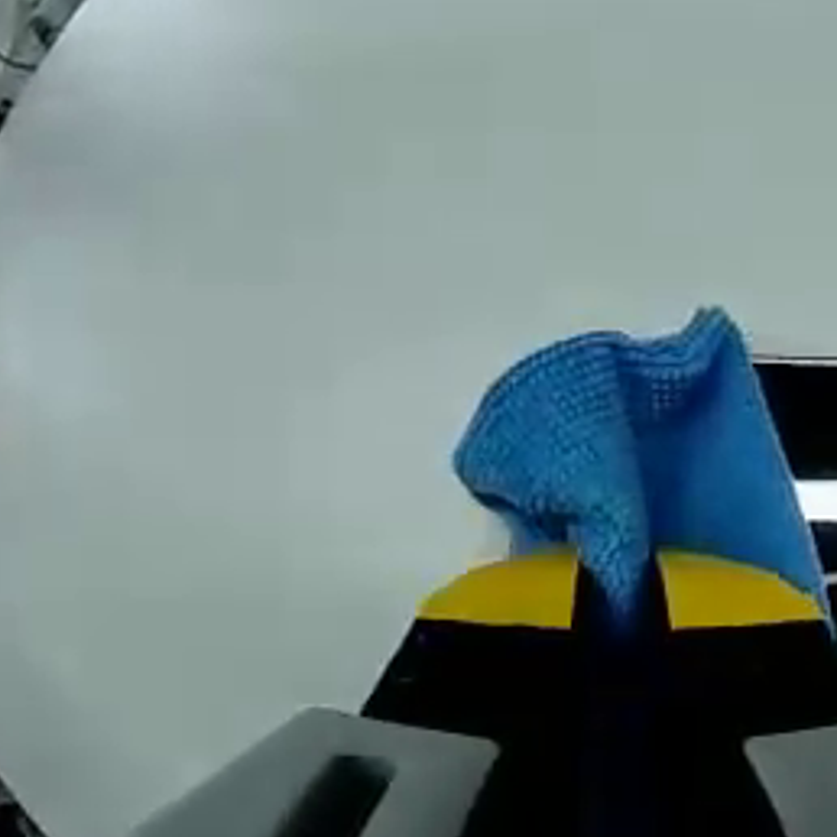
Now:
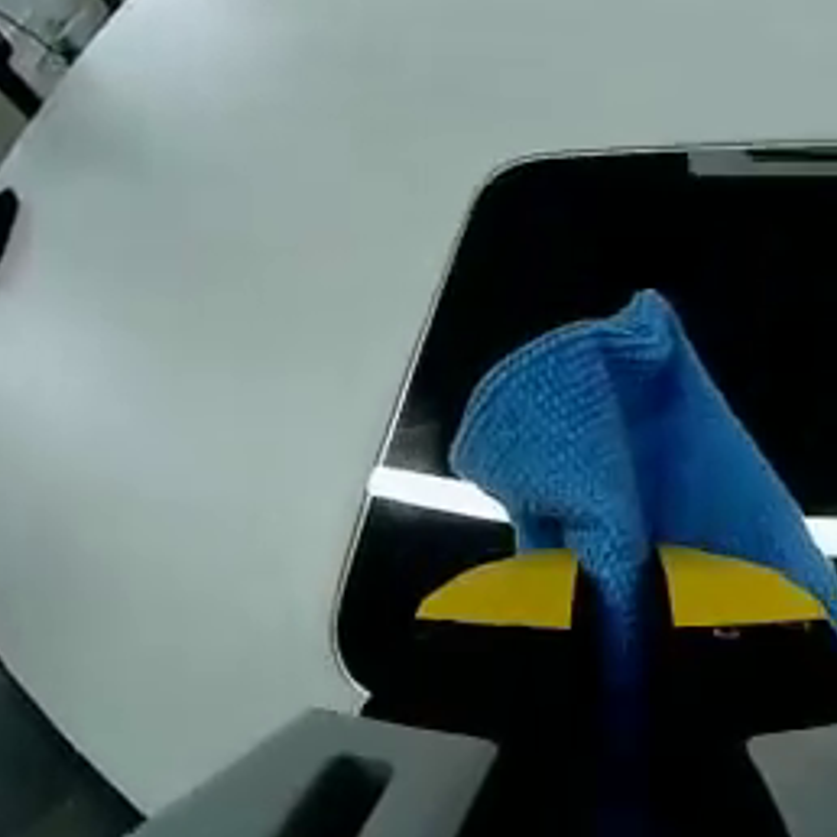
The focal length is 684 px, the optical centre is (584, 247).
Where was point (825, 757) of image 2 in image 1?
on the gripper
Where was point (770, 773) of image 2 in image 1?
on the gripper
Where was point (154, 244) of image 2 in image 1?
[119, 371]
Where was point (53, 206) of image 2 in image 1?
[10, 279]
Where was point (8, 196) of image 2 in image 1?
out of view
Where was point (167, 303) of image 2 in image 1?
[143, 461]
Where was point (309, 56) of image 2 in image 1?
[277, 121]
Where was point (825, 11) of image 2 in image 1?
out of view
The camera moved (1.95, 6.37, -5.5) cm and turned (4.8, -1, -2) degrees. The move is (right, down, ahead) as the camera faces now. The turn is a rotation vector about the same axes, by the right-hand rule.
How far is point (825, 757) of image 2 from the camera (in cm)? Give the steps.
Match in image 1: it moves with the camera, so can't triangulate
Depth ≈ 5.2 cm
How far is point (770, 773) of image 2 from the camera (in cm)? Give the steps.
Match in image 1: it moves with the camera, so can't triangulate
Depth ≈ 5.1 cm
